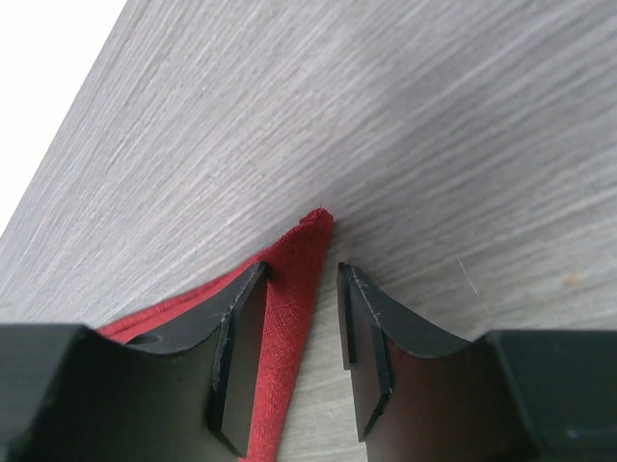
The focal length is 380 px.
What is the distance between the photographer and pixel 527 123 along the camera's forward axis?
0.110 m

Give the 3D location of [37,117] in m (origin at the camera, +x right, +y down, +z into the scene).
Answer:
(-0.198, -0.082, 0.271)

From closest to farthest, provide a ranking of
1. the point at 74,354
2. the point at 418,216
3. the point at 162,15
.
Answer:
1. the point at 74,354
2. the point at 418,216
3. the point at 162,15

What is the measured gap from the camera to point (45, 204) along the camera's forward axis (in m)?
0.316

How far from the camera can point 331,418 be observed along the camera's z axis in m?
0.172

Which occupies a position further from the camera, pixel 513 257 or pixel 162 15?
pixel 162 15

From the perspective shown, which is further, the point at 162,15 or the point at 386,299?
the point at 162,15

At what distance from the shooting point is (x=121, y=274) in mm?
262

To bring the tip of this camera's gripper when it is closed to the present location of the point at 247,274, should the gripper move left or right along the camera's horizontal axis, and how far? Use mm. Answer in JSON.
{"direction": "left", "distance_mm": 19}

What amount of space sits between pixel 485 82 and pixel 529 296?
68 mm

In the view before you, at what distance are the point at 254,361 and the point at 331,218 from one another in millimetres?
63

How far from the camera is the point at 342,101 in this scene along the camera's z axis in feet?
0.470

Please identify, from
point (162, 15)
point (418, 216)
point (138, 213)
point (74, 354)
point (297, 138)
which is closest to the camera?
point (74, 354)

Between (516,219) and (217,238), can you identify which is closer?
(516,219)

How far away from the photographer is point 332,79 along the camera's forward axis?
0.145m

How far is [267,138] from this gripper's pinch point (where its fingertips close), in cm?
6.4

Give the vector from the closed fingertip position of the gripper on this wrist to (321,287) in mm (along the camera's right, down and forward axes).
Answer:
(8, 7, 14)

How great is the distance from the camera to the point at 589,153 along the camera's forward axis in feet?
0.338

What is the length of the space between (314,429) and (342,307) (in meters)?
0.080

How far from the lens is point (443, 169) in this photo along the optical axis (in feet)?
0.413

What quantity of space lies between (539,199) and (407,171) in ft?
0.138

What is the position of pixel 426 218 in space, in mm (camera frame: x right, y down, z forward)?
(41, -4, 132)

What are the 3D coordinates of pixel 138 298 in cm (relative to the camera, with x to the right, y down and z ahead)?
(-11.6, 4.6, 25.4)

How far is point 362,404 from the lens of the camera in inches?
3.91

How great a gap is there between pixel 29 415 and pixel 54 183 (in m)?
0.331

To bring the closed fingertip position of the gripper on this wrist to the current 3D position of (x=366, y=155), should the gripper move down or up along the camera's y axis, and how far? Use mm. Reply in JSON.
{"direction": "up", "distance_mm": 46}

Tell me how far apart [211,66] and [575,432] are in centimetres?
19.0
